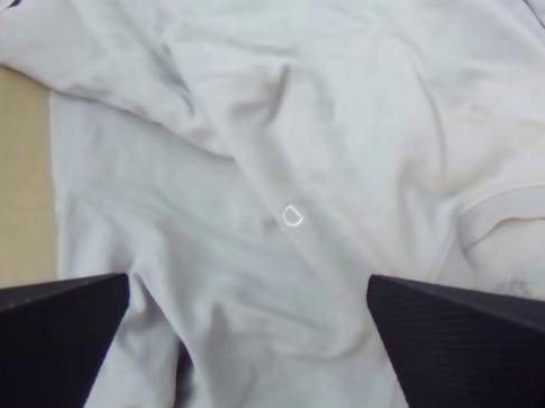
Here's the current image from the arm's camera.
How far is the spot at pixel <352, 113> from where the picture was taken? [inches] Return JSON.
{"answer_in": 8.3}
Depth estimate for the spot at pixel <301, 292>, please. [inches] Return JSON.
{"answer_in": 8.4}
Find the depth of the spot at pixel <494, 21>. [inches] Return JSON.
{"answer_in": 7.7}
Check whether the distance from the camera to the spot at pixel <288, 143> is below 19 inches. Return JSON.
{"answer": true}
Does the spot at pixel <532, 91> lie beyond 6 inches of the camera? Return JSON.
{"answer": true}
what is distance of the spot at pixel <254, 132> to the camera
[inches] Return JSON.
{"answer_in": 7.9}
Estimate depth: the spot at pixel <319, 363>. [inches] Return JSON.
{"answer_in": 8.1}
